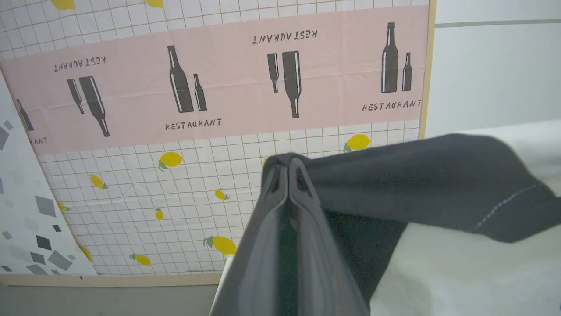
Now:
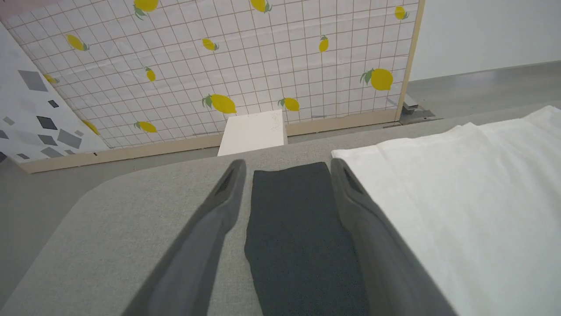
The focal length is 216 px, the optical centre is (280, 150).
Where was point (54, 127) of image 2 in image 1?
[49, 248]
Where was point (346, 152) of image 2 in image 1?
out of view
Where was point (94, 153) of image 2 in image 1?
[80, 277]
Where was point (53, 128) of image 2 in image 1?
[48, 249]
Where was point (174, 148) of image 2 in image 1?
[164, 282]
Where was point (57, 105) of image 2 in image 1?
[59, 230]
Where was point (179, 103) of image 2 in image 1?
[181, 241]
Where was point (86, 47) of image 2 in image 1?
[106, 186]
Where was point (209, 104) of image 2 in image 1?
[210, 244]
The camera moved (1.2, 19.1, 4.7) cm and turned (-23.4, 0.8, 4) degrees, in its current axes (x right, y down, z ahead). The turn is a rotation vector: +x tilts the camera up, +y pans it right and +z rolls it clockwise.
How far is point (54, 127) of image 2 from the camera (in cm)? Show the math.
Same point in image 1: (49, 248)
Lens distortion: too large to triangulate
Depth by eye ≈ 82.7 cm
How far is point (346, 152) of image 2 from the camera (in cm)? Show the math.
Same point in image 1: out of view, so can't triangulate
Depth by eye ≈ 30.4 cm
